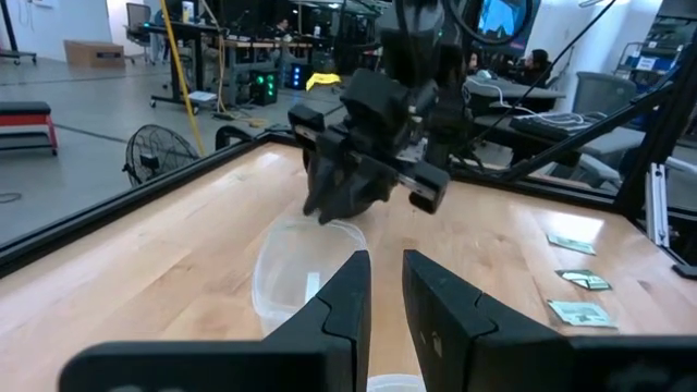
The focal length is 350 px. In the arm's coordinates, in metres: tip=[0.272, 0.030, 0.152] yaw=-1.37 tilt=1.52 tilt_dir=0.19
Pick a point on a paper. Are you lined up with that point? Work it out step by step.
Paper: pixel (579, 314)
Going straight down, the gripper lands: below the image
Gap right in the image: about 0.256 m
Gap up in the image: about 0.200 m
Image right, in the arm's axes = (cos(yaw), sin(yaw)) = (cos(-1.37), sin(-1.37)) = (0.199, -0.980)
Image up, in the arm's axes = (-sin(yaw), cos(yaw)) = (0.980, 0.199)
Move = gap right * image right + gap up * image up = 0.256 * (0.199, -0.980) + 0.200 * (0.980, 0.199) = (0.247, -0.211) m
Goal = tip + move = (0.272, 0.030) + (0.247, -0.211) = (0.519, -0.181) m
Distance to move = sqrt(0.247^2 + (-0.211)^2) = 0.325 m
Lined up (within 0.02 m)? 0.325 >= 0.02, so no
